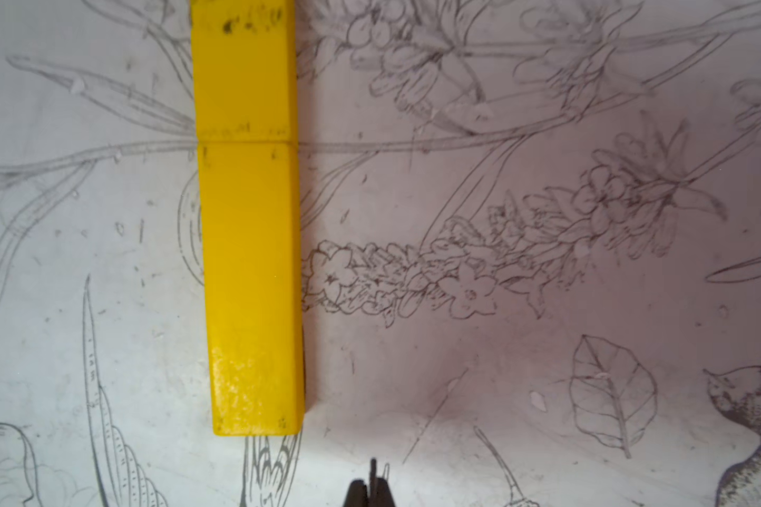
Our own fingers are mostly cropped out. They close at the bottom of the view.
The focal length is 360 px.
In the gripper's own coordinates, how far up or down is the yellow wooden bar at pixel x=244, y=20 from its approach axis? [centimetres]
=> The gripper should go 11.1 centimetres up.
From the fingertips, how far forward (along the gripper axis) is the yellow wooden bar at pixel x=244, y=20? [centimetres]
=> 7.1 centimetres from the fingertips.
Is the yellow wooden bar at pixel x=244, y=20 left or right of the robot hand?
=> left
